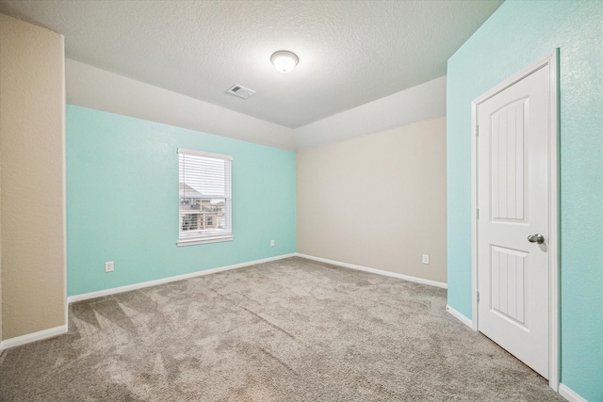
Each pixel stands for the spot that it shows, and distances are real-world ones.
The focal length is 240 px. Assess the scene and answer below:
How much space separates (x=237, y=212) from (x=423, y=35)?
12.2ft

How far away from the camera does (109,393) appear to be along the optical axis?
4.77 feet

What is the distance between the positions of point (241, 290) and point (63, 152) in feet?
7.93

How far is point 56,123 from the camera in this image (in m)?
2.11

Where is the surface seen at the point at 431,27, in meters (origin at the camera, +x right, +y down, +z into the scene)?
(1.14, -1.52, 2.08)

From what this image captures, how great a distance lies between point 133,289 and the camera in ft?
10.8

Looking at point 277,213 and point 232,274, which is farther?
point 277,213

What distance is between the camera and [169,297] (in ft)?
9.86

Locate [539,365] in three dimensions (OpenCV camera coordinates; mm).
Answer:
(1575, 1092, 1566)

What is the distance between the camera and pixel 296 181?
5500mm

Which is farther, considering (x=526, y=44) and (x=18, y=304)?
(x=18, y=304)

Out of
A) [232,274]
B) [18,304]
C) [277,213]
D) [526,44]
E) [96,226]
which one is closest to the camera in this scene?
[526,44]

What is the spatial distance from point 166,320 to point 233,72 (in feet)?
9.19

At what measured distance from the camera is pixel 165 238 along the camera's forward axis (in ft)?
11.9

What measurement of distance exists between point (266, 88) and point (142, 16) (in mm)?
1462

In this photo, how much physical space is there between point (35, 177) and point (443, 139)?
4505 millimetres

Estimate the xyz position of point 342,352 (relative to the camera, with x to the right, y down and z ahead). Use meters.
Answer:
(0.32, 1.19, 1.85)

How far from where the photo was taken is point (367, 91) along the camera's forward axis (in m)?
3.24

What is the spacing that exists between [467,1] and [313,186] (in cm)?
369

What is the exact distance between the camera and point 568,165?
54.1 inches

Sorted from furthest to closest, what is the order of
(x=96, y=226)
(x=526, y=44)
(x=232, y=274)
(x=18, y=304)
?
(x=232, y=274) → (x=96, y=226) → (x=18, y=304) → (x=526, y=44)

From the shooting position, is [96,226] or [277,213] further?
[277,213]

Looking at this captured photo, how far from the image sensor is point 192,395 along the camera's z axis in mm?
1434
